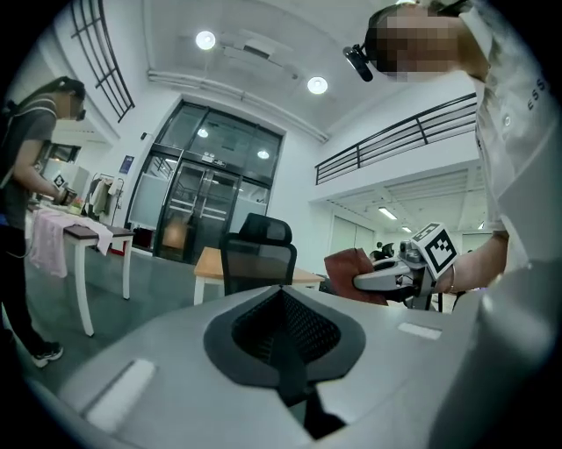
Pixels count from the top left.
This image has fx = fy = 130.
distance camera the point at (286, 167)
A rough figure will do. Around 378 centimetres.
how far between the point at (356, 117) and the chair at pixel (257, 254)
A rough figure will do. They're about 461 centimetres apart.
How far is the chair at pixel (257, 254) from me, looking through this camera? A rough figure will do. 77 centimetres.
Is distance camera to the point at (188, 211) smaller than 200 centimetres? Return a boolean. False
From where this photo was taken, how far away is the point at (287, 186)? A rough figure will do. Maybe 375 centimetres.
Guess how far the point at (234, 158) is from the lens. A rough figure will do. Its depth is about 339 centimetres.
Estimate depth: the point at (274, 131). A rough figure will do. Approximately 397 centimetres.
